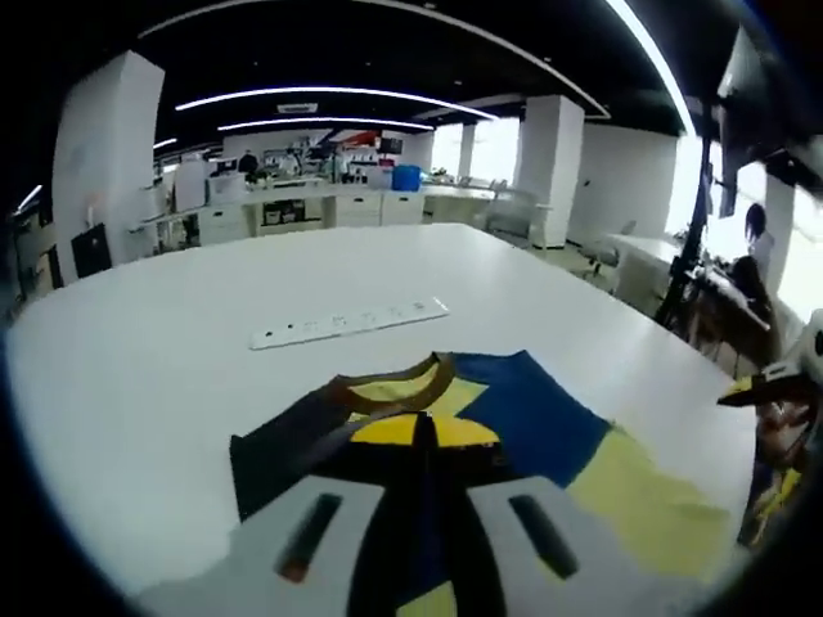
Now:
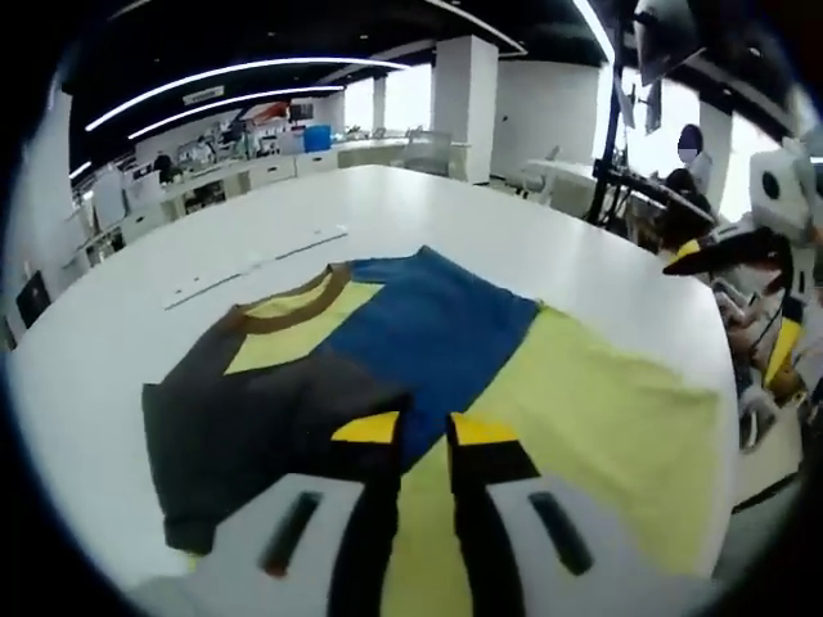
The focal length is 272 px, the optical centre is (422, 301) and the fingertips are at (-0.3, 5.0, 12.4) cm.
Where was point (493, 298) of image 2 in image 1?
[575, 414]
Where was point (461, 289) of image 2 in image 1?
[551, 402]
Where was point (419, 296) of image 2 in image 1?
[517, 403]
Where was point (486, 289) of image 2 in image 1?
[571, 405]
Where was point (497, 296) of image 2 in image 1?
[578, 412]
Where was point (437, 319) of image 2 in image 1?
[529, 427]
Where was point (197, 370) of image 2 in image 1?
[293, 435]
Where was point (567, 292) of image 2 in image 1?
[634, 411]
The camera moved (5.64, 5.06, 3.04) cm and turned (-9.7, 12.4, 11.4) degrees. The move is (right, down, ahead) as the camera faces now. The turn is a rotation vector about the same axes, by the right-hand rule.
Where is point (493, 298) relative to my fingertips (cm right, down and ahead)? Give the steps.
Same point in image 1: (575, 414)
Lens distortion: too large to triangulate
Estimated depth ≈ 24.7 cm
Right of the camera ≈ 6.6 cm
Down from the camera ≈ -0.3 cm
From the fingertips = (right, down, depth) − fingertips = (6.6, -0.3, 24.7) − (-0.3, 5.0, 12.4) = (6.9, -5.3, 12.3) cm
If I closed now, would that point be between the fingertips? no
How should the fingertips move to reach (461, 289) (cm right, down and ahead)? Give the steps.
Same point in image 1: (551, 402)
Lens distortion: too large to triangulate
Estimated depth ≈ 25.9 cm
Right of the camera = (x − centre x) × depth / focal length = (461 − 422) × 25.9 / 272 = 3.7 cm
Down from the camera = (y − centre y) × depth / focal length = (289 − 301) × 25.9 / 272 = -1.1 cm
From the fingertips = (right, down, depth) − fingertips = (3.7, -1.1, 25.9) − (-0.3, 5.0, 12.4) = (4.0, -6.1, 13.5) cm
If I closed now, would that point be between the fingertips? no
